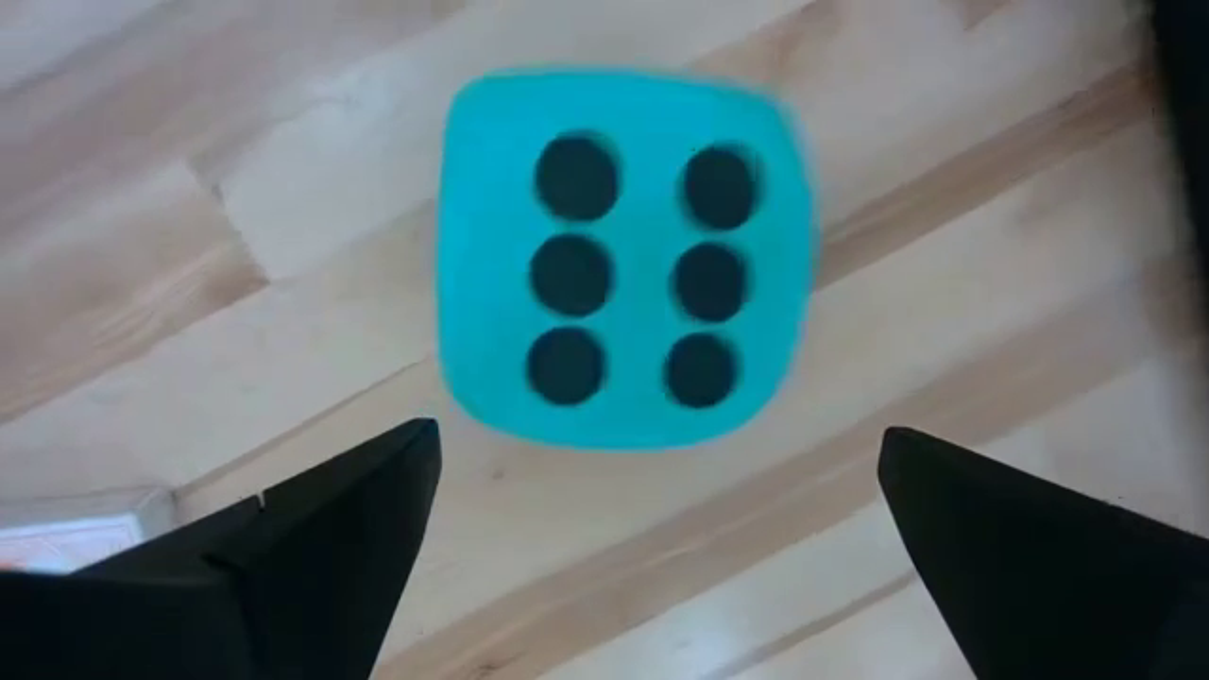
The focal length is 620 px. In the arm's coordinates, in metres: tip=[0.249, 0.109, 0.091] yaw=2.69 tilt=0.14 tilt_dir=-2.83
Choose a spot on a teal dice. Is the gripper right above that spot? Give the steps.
Teal dice: at (624, 261)
Where the gripper would land: (643, 399)
Error right in the picture ≈ -0.005 m
Error up in the picture ≈ 0.030 m
Picture right, in the arm's axes = (cos(yaw), sin(yaw)) = (cos(2.69), sin(2.69)) = (-0.900, 0.436)
Picture up, in the arm's axes = (-sin(yaw), cos(yaw)) = (-0.436, -0.900)
Move = error right × picture right + error up × picture up = -0.005 × (-0.900, 0.436) + 0.030 × (-0.436, -0.900) = (-0.009, -0.029) m
New position = tip + move = (0.249, 0.109) + (-0.009, -0.029) = (0.240, 0.080) m
Distance to move = √((-0.009)² + (-0.029)²) = 0.030 m
Lined up (within 0.02 m)? 0.030 ≥ 0.02, so no
